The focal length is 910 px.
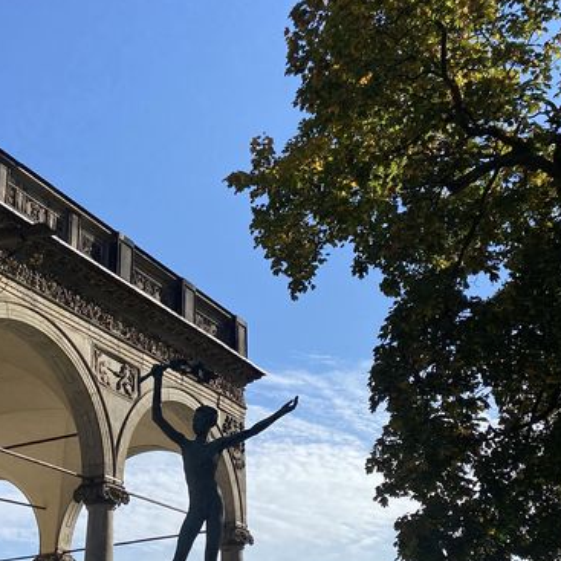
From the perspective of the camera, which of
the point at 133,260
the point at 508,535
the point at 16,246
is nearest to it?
the point at 508,535

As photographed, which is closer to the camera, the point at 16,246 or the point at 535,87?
the point at 535,87

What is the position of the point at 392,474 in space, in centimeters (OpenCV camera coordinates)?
(113, 196, 907)

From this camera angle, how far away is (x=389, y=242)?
9483mm

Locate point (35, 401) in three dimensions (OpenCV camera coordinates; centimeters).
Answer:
(-469, 231, 1712)

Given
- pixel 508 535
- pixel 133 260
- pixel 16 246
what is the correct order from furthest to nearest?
1. pixel 133 260
2. pixel 16 246
3. pixel 508 535

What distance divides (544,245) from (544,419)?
5.82ft

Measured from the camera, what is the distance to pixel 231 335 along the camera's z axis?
18.5 metres

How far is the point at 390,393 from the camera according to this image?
8854 mm

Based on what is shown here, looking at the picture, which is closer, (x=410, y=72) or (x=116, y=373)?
(x=410, y=72)

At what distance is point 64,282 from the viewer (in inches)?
544

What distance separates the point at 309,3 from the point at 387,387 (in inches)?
155

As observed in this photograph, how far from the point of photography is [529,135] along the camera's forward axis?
10.1m

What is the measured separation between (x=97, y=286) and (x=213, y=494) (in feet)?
21.4

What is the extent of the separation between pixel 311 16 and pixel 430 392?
4007 mm

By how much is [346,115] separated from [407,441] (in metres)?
3.26

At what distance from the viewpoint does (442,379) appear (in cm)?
869

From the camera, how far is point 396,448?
8.98 m

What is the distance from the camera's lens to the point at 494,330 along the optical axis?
8.50m

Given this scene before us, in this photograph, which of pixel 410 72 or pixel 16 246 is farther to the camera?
pixel 16 246

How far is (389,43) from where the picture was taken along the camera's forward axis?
909 cm

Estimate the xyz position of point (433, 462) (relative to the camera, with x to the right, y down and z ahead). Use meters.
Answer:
(1.43, 1.70, 8.42)

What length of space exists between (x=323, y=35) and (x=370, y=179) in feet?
5.16
